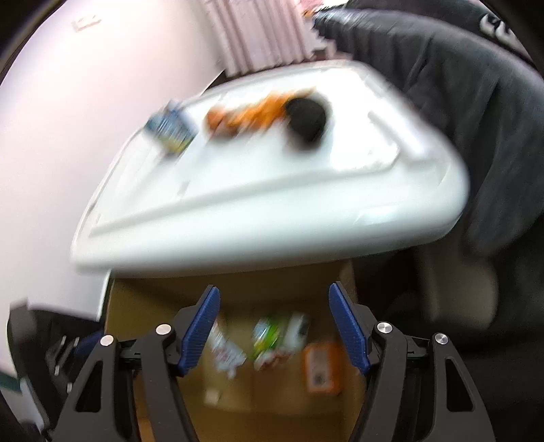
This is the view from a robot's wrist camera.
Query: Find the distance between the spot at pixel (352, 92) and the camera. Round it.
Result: It's about 27cm away.
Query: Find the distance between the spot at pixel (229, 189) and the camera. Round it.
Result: It's about 21cm away.
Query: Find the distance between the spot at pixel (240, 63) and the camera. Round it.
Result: It's about 144cm away.
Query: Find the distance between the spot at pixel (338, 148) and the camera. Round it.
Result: It's about 20cm away.
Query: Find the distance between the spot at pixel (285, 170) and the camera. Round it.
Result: It's about 21cm away.
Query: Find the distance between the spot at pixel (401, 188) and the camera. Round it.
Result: It's about 16cm away.
